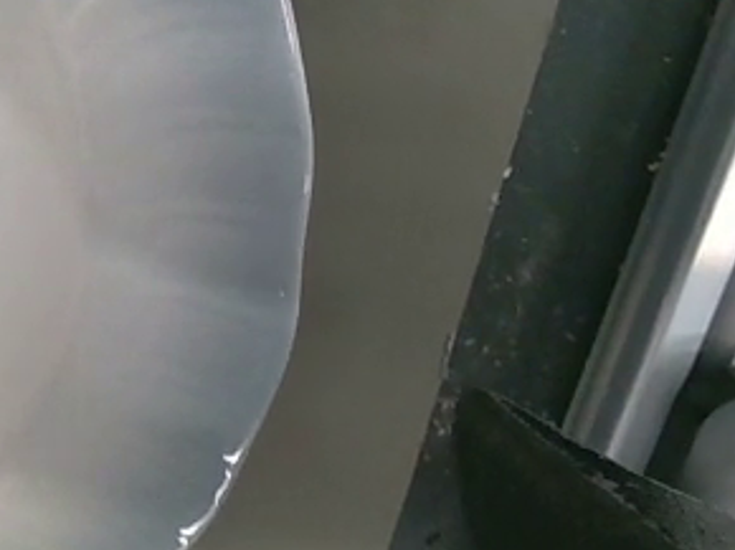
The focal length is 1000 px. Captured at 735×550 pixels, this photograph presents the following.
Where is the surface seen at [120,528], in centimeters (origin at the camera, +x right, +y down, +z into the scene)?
(-4.0, 4.1, 15.5)

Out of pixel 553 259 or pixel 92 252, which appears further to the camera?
pixel 553 259

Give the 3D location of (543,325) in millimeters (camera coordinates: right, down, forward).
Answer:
(37, 11, 221)

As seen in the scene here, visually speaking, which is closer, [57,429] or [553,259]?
[57,429]

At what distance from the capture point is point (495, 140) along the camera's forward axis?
185 mm

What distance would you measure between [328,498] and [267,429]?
0.02m

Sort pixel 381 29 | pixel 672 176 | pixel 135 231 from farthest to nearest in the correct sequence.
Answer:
1. pixel 672 176
2. pixel 381 29
3. pixel 135 231

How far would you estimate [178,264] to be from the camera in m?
0.14

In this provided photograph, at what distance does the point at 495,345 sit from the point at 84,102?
11.5 cm

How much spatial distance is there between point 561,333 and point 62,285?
114 mm

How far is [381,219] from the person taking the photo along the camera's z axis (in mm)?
186

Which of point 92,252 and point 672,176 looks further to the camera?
point 672,176

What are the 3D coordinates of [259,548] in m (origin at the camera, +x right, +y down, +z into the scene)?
(-0.023, 0.059, 0.212)

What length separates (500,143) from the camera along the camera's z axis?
0.18 metres

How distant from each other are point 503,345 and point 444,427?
0.076 ft

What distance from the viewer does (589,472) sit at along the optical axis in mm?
114

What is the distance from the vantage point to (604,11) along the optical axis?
7.58 inches

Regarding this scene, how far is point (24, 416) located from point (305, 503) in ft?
0.24

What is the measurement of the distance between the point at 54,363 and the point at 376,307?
66 millimetres

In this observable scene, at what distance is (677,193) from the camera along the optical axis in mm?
206

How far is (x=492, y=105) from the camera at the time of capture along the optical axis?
0.18 meters

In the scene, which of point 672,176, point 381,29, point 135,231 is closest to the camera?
point 135,231

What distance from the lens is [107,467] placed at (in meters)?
0.15
